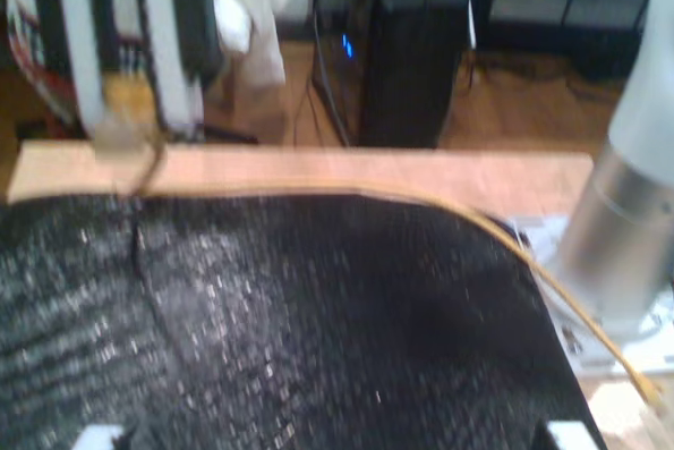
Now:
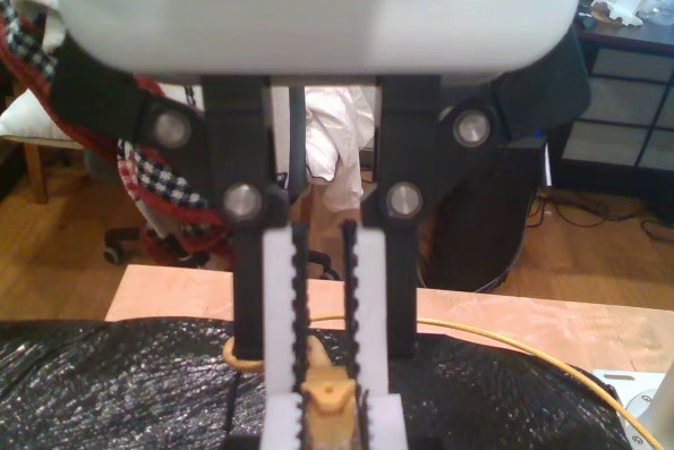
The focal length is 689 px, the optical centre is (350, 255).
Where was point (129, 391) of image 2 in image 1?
[30, 271]
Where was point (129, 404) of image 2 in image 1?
[32, 283]
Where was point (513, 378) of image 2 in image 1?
[424, 229]
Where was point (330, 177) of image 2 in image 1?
[244, 47]
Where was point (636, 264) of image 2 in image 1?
[562, 124]
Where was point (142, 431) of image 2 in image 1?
[47, 308]
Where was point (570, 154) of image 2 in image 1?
[497, 13]
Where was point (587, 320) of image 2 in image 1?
[501, 172]
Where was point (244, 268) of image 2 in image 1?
moved
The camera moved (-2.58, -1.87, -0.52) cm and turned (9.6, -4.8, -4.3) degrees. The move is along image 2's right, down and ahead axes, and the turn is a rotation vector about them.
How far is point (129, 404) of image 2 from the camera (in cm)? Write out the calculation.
Match in image 1: (32, 283)
Lens distortion: small
Corrected for the turn = (32, 283) rotated by (-9.6, 4.8, 4.3) degrees = (89, 376)
Parallax in x = 89 − 129 = -40 px
Pixels from centre = 89 − 350 = -261 px
Depth = (focal length × move right − pixels from centre × move ahead) ÷ parallax = (689 × (-2.58) − (-261) × (-0.52)) ÷ (-40) = (-1777.62 − 135.72) ÷ (-40) = -1913.34 ÷ (-40) = 47.8 cm
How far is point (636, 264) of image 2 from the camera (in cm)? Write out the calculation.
Match in image 1: (562, 124)
Lens distortion: small
Corrected for the turn = (562, 124) rotated by (-9.6, 4.8, 4.3) degrees = (628, 257)
Parallax in x = 628 − 636 = -8 px, too small to triangulate
Depth ≈ 230.0 cm
